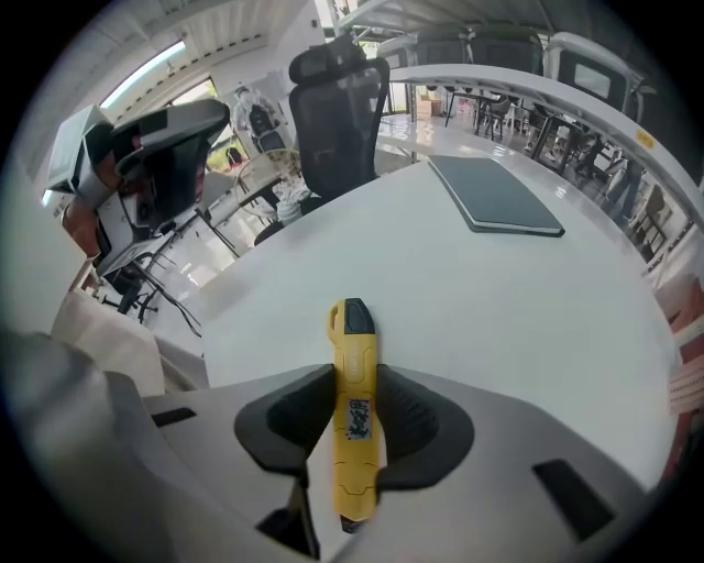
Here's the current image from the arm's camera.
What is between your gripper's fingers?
A yellow utility knife

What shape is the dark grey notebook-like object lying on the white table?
It is a flat rectangle.

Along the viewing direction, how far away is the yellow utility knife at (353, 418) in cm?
9.4cm

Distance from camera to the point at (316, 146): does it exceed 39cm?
yes

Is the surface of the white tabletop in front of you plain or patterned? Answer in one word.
Plain

